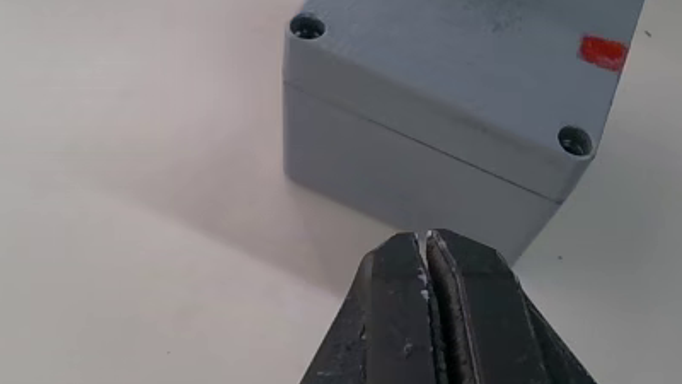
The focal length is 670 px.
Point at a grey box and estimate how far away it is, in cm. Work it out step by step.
Location: (457, 46)
Edges: (305, 4), (605, 121)
Span in pixels = √((605 - 305)² + (121 - 4)²) = 322 px
Real span ≈ 6.5 cm
Depth = focal length × real span / span in pixels = 670 × 6.5 / 322 = 13.5 cm
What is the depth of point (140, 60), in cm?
18.7
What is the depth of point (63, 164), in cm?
16.8
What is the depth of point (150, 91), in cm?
18.3
